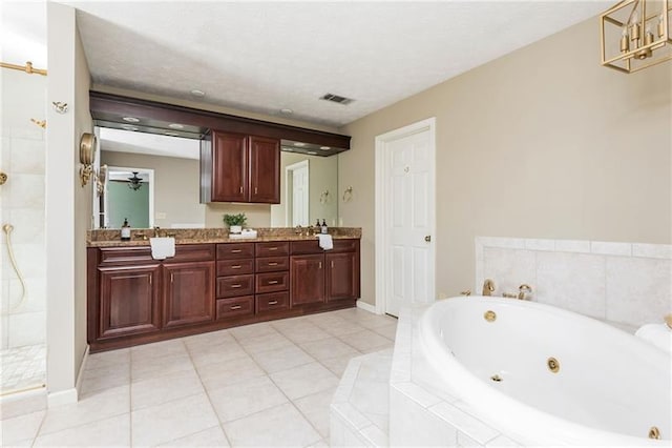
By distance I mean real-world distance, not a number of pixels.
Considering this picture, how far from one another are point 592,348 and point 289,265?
8.91 ft

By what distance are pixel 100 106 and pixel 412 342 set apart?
3.13 m

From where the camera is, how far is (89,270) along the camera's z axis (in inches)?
107

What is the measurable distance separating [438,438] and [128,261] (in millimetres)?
2783

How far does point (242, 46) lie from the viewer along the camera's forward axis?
2.51m

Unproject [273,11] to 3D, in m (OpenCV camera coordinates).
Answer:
(-0.38, -1.31, 2.09)

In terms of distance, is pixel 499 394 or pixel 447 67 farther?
pixel 447 67

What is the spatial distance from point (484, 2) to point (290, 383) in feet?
8.67

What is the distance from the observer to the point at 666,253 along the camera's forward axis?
1.84m

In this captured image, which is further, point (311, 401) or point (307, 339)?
point (307, 339)

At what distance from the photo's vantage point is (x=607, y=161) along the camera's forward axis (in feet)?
6.82

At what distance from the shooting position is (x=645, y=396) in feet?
4.52

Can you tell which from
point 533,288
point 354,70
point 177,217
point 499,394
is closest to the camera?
point 499,394

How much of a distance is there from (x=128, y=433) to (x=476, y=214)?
2.74 m

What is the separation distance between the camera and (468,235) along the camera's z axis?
2.91 m

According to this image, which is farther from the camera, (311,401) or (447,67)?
(447,67)

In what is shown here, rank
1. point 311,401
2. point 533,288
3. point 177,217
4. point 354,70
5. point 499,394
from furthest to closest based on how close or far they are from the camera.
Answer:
point 177,217, point 354,70, point 533,288, point 311,401, point 499,394

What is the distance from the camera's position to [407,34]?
235 centimetres

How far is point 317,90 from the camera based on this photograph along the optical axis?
11.0 ft

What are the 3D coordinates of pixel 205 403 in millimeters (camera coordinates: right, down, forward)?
(-764, 1047, 1989)

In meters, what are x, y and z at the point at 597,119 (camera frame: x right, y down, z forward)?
(1.63, -0.65, 2.12)

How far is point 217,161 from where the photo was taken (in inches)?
141

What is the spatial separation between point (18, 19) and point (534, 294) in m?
3.91
